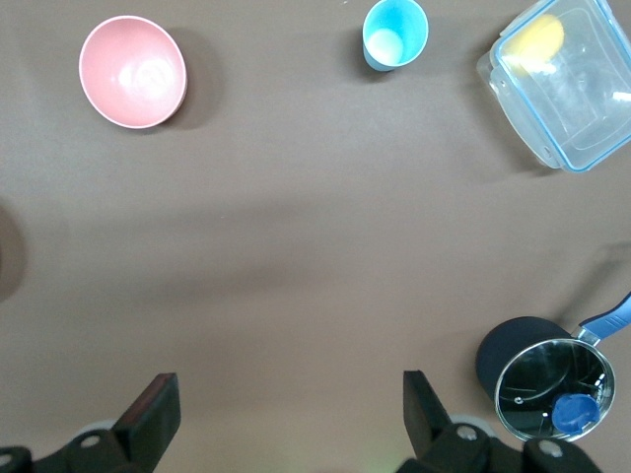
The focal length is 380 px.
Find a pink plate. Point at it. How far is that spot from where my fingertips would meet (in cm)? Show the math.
Where the fingertips would meet: pixel (292, 376), depth ≈ 16.4 cm
Pink plate: pixel (132, 71), depth ≈ 52.6 cm
Forward = object depth - fingertip depth = 52.6 - 16.4 = 36.2 cm
Right of the fingertips ≈ -24.7 cm
Down from the fingertips ≈ -29.2 cm
Straight-line distance = √(forward² + right² + down²) = √(36.2² + (-24.7)² + (-29.2)²) = 52.7 cm
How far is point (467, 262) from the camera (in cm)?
59.2
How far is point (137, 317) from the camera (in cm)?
61.7
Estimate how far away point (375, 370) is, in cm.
63.2
